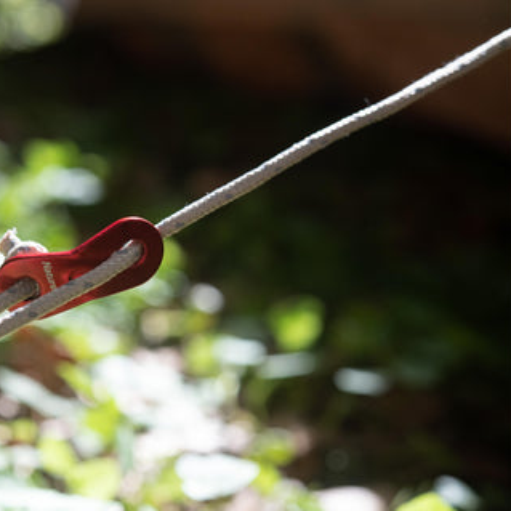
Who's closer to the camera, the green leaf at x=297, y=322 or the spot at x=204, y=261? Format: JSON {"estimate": "green leaf at x=297, y=322"}
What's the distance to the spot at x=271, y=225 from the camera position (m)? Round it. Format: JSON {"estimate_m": 0.88}
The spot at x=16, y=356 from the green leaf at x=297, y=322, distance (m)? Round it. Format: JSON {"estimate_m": 0.15}
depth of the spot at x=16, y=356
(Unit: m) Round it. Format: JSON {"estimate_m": 0.62}
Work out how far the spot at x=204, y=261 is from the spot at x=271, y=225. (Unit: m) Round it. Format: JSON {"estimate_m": 0.08}
